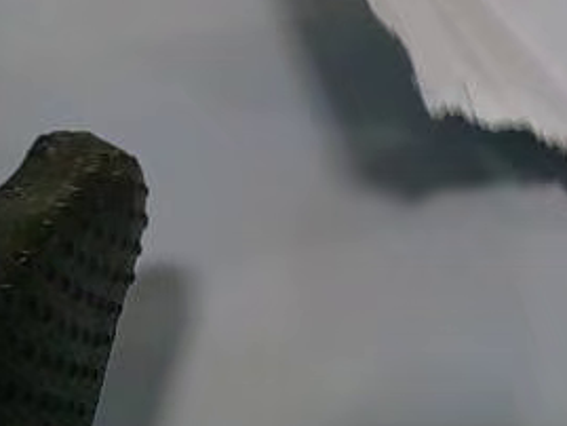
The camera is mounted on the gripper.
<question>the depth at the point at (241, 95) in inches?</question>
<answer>It's roughly 6.0 inches from the lens.</answer>
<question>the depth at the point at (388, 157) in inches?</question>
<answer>It's roughly 5.6 inches from the lens.</answer>
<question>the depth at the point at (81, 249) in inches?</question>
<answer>It's roughly 3.2 inches from the lens.</answer>
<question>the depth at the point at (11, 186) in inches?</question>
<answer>It's roughly 3.4 inches from the lens.</answer>
